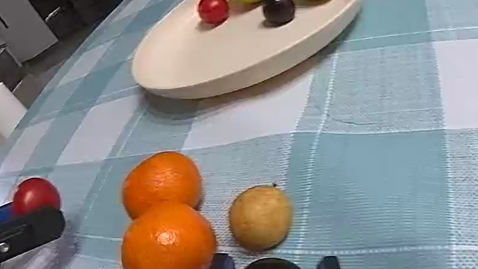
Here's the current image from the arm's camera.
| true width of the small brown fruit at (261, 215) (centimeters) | 3 |
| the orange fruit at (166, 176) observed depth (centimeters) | 18 |
